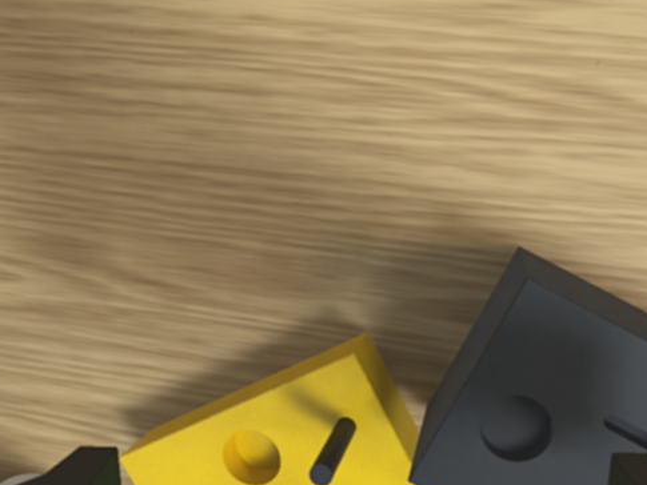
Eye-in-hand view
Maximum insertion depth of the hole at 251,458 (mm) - 11 millimeters
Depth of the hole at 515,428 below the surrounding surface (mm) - 5 millimeters
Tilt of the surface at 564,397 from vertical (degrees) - 90°
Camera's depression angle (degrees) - 72°
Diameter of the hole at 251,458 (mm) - 21 millimeters
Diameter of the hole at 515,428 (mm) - 19 millimeters
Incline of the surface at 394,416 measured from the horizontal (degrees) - 89°
